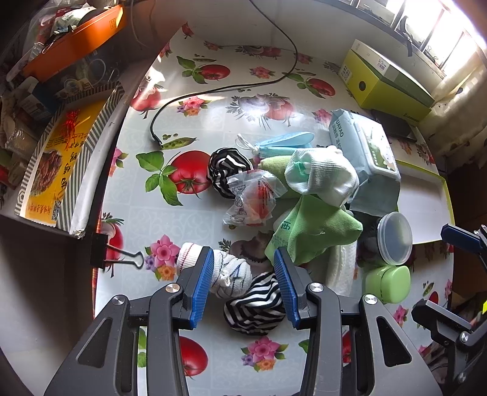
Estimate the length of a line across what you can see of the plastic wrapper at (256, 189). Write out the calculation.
Real size ~ 6.3 cm
Endpoints: (253, 225), (258, 169)
Apparent size = sqrt((258 - 253)**2 + (225 - 169)**2) = 56 px
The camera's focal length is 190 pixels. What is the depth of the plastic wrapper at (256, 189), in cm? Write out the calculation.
Depth = focal length * real size / apparent size = 190 * 6.3 / 56 = 21.4 cm
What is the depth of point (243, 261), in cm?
19.5
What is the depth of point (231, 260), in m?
0.189
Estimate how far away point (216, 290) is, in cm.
17.6
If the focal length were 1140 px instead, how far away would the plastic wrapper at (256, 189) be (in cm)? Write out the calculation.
Depth = focal length * real size / apparent size = 1140 * 6.3 / 56 = 128.2 cm
